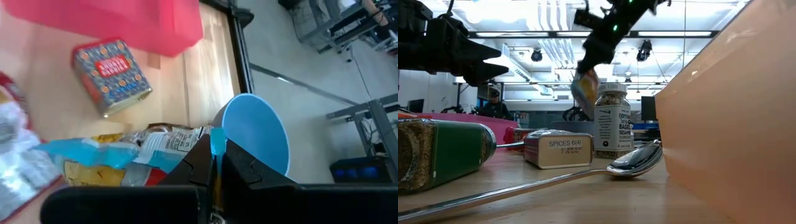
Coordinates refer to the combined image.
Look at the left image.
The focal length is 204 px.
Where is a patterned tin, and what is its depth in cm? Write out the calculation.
Pixel: (112, 76)
Edges: (84, 87), (134, 59)
Apparent size = sqrt((134 - 84)**2 + (87 - 59)**2) = 57 px
Real size ~ 7.0 cm
Depth = focal length * real size / apparent size = 204 * 7.0 / 57 = 25.1 cm
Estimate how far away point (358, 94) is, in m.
3.621
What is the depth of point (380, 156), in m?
2.034
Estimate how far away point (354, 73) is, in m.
3.871
